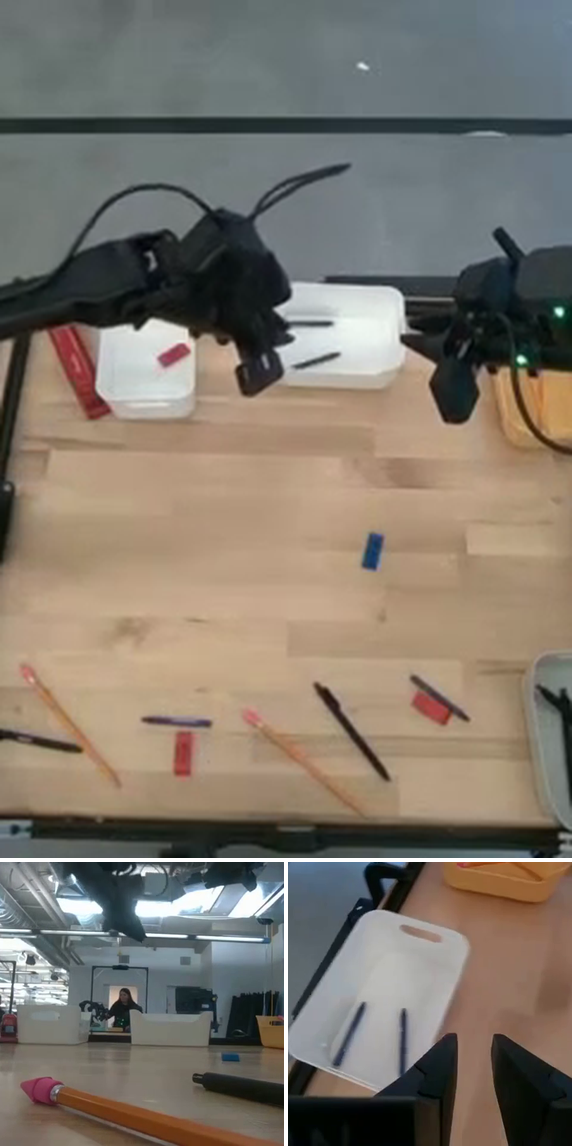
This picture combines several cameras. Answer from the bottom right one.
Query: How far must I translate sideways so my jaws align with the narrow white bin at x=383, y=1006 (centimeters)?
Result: 10.3 cm to the left.
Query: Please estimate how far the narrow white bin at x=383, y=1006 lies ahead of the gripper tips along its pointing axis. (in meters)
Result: The narrow white bin at x=383, y=1006 is 0.239 m ahead.
